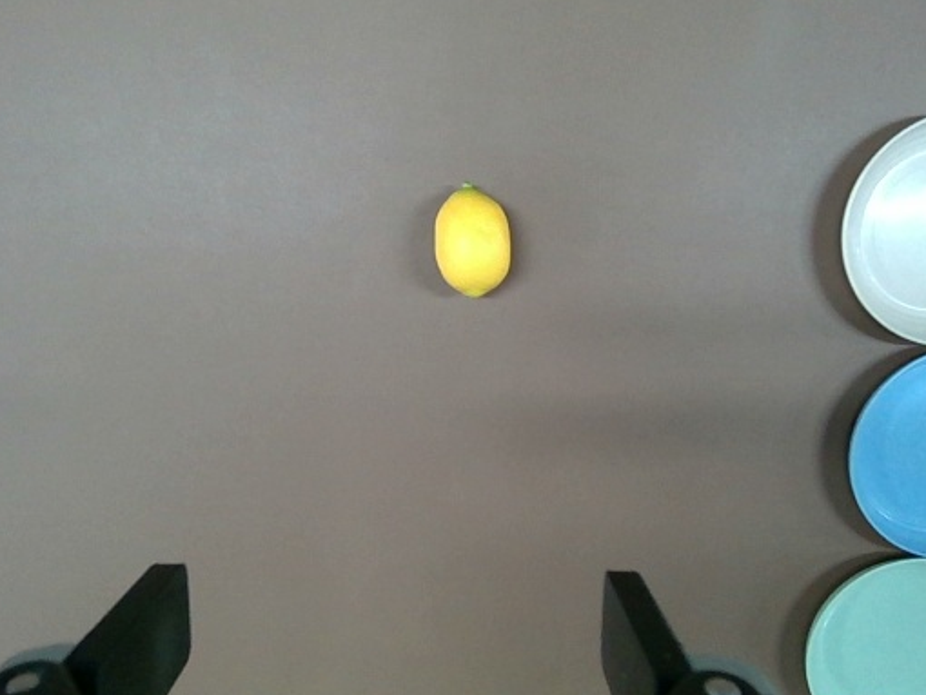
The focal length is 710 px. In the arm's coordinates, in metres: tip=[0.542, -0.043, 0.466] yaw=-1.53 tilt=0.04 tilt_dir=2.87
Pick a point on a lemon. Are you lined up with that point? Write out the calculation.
Lemon: at (474, 245)
Where the gripper would land: (436, 344)
Offset right in the image ≈ 0.033 m
Offset up in the image ≈ 0.087 m
Image right, in the arm's axes = (cos(yaw), sin(yaw)) = (cos(-1.53), sin(-1.53)) = (0.041, -0.999)
Image up, in the arm's axes = (-sin(yaw), cos(yaw)) = (0.999, 0.041)
Move = offset right × image right + offset up × image up = 0.033 × (0.041, -0.999) + 0.087 × (0.999, 0.041) = (0.088, -0.029) m
New position = tip + move = (0.542, -0.043) + (0.088, -0.029) = (0.630, -0.072) m
Distance to move = √(0.088² + (-0.029)²) = 0.093 m
Lined up (within 0.02 m)? 0.093 ≥ 0.02, so no
